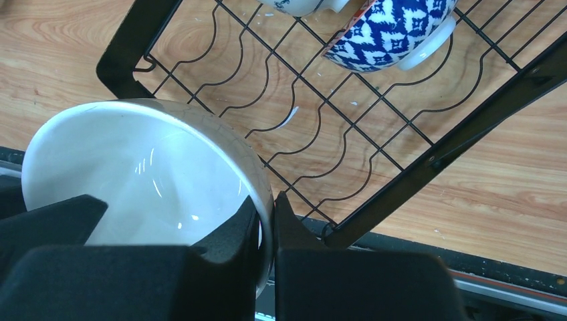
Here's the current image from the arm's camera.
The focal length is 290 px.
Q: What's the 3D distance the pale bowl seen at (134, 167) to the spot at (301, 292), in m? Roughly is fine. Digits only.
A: 0.16
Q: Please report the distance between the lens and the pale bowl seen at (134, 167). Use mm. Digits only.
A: 161
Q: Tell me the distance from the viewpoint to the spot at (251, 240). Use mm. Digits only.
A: 83
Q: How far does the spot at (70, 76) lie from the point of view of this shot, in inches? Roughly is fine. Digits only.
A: 14
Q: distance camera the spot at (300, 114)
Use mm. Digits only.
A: 309
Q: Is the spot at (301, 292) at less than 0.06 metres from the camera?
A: yes
